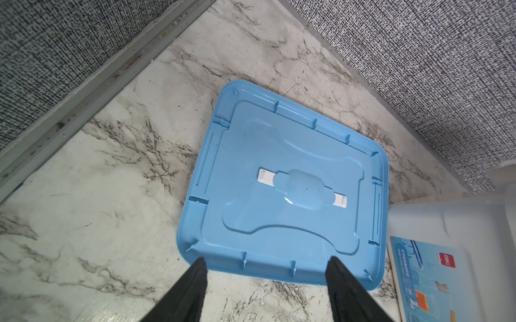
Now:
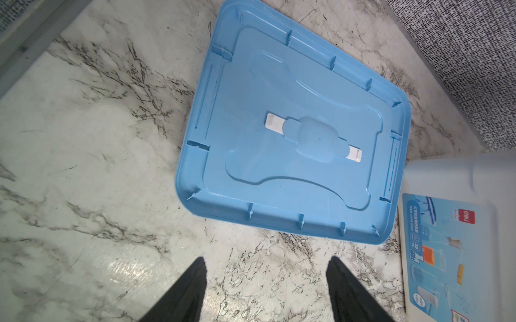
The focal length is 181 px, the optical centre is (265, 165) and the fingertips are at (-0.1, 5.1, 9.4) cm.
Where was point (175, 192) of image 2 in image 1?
[176, 244]
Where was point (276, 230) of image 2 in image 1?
[269, 279]
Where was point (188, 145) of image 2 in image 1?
[190, 200]
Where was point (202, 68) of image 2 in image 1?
[205, 135]
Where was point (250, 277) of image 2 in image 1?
out of view
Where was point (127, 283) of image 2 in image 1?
out of view
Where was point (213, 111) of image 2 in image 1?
[212, 169]
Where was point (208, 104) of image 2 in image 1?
[209, 164]
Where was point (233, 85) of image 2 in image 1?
[230, 147]
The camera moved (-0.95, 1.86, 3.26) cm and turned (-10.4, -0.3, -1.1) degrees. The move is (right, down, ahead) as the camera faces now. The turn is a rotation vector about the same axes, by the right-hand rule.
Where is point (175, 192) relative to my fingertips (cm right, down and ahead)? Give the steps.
In image 1: (176, 244)
Lens distortion: small, but non-square pixels can throw off triangulation
Depth by eye ≈ 20.0 cm
Right of the camera ≈ -10.0 cm
Down from the camera ≈ 2.8 cm
From the fingertips = (right, down, depth) − fingertips = (-10.0, 2.8, 20.0) − (-0.1, 5.1, 9.4) = (-9.9, -2.3, 10.6) cm
If I closed now, would that point be between the fingertips? no
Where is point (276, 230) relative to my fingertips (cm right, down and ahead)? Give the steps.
In image 1: (269, 279)
Lens distortion: small
With the camera's turn undone = (269, 279) rotated by (10.4, 0.3, 1.1) degrees = (268, 237)
Parallax in x = 268 − 276 = -8 px, too small to triangulate
Depth by eye ≈ 22.2 cm
Right of the camera ≈ 1.3 cm
Down from the camera ≈ 7.5 cm
From the fingertips = (right, down, depth) − fingertips = (1.3, 7.5, 22.2) − (-0.1, 5.1, 9.4) = (1.4, 2.4, 12.8) cm
If I closed now, would that point be between the fingertips? no
